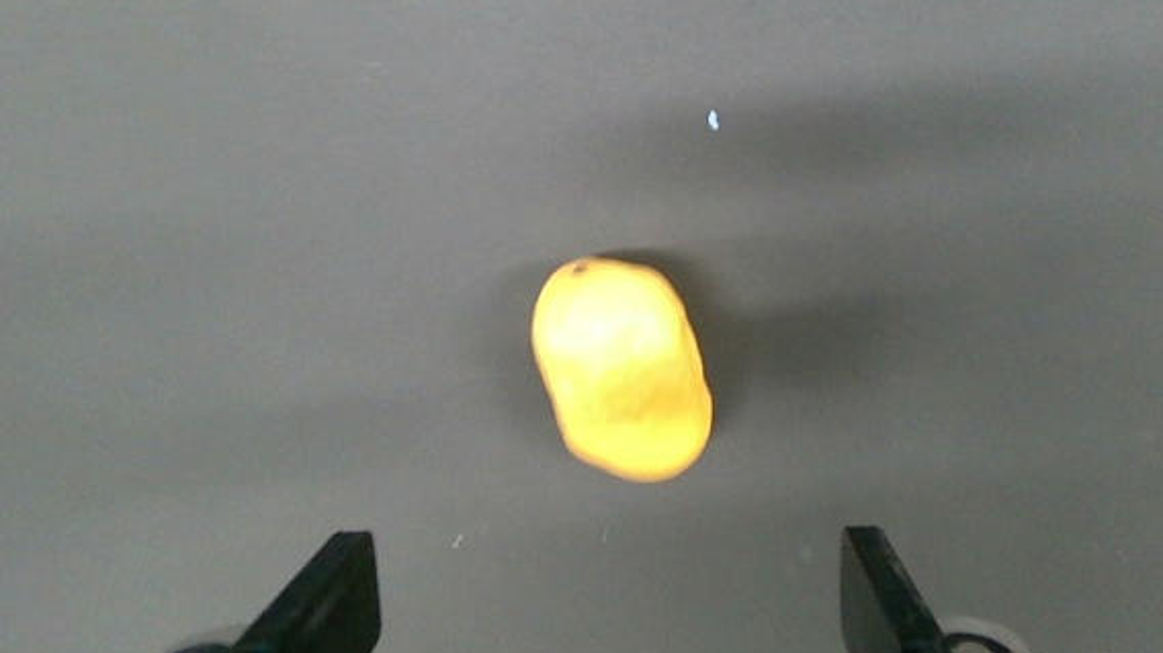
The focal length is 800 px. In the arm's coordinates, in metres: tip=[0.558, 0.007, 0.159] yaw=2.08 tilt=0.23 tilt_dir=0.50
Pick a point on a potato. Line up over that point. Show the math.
Potato: pixel (621, 367)
Spot straight below the gripper: (631, 361)
Offset right in the picture ≈ -0.004 m
Offset up in the picture ≈ -0.003 m
Picture right, in the arm's axes = (cos(yaw), sin(yaw)) = (cos(2.08), sin(2.08)) = (-0.487, 0.873)
Picture up, in the arm's axes = (-sin(yaw), cos(yaw)) = (-0.873, -0.487)
Move = offset right × picture right + offset up × picture up = -0.004 × (-0.487, 0.873) + (-0.003) × (-0.873, -0.487) = (0.005, -0.002) m
Goal = tip + move = (0.558, 0.007) + (0.005, -0.002) = (0.563, 0.005) m
Length of the move = √(0.005² + (-0.002)²) = 0.005 m
Already lined up (within 0.02 m)? 0.005 < 0.02, so yes
